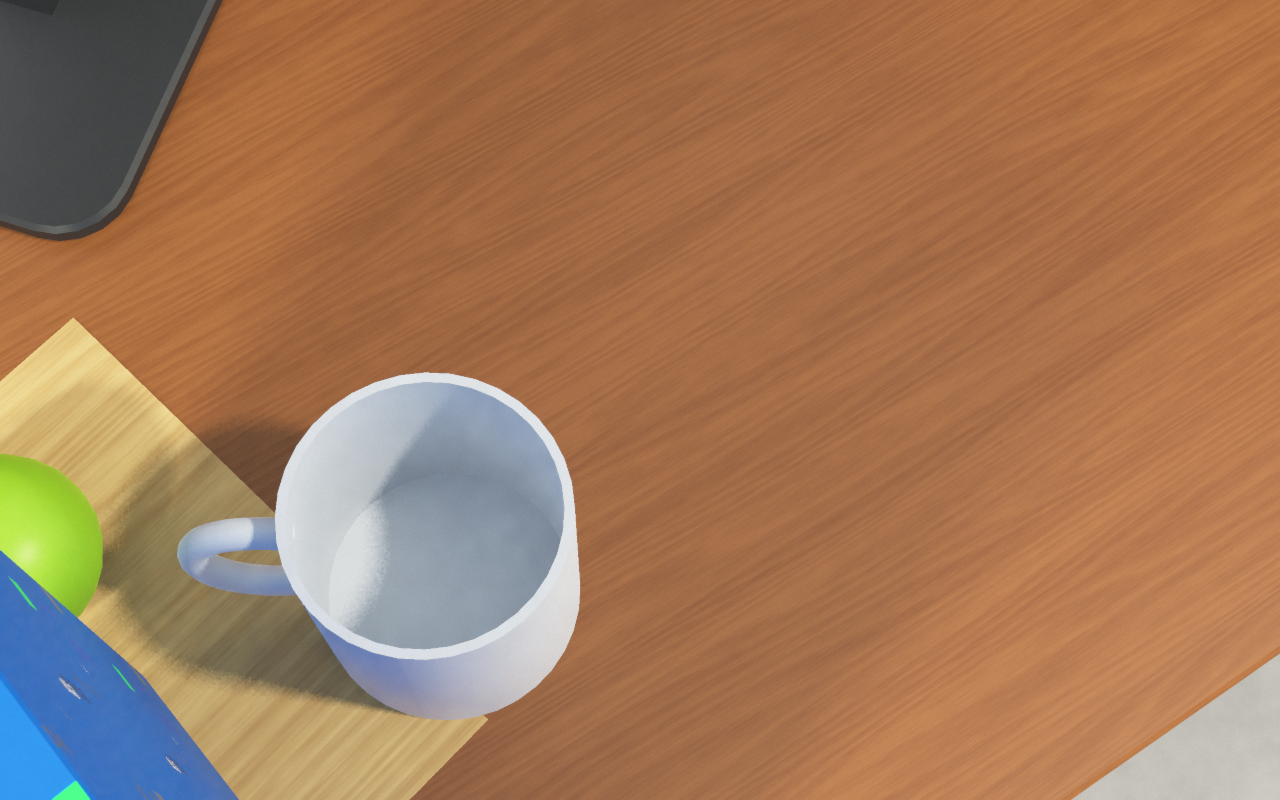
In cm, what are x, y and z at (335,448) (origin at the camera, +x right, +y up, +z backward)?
(-9.4, -1.5, -58.3)

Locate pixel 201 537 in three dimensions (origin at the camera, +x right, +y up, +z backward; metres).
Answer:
(-0.131, -0.041, -0.566)

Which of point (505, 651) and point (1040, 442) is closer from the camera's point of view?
point (505, 651)

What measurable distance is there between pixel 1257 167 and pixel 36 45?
1.494ft

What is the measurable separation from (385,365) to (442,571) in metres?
0.08

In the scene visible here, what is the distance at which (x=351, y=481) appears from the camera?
0.61 meters

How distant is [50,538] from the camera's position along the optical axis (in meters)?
0.59

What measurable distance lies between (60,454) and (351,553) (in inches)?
4.32

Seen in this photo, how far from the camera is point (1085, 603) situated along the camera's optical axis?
64.4 cm

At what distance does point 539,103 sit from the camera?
707 mm

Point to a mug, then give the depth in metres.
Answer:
(419, 544), 0.643 metres

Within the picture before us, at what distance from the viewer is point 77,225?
2.221ft

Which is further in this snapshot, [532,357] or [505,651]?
[532,357]

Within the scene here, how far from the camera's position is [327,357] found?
0.67 metres

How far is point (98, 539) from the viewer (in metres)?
0.61

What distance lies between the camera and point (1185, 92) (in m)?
0.71

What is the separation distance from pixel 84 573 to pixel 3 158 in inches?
6.81
